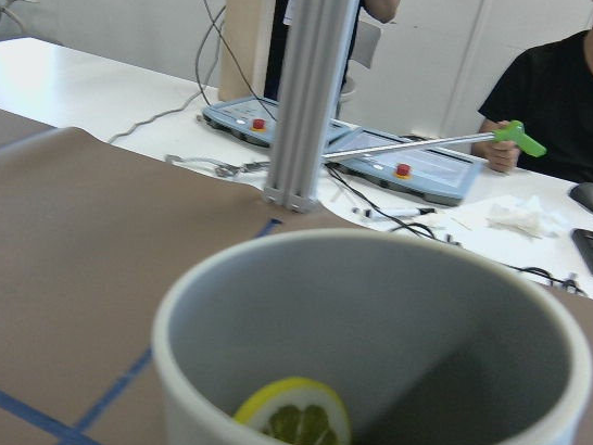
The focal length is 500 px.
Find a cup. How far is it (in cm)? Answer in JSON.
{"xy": [458, 366], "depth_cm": 18.7}
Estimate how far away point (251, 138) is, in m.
1.081
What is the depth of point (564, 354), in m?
0.145
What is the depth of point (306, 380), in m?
0.189
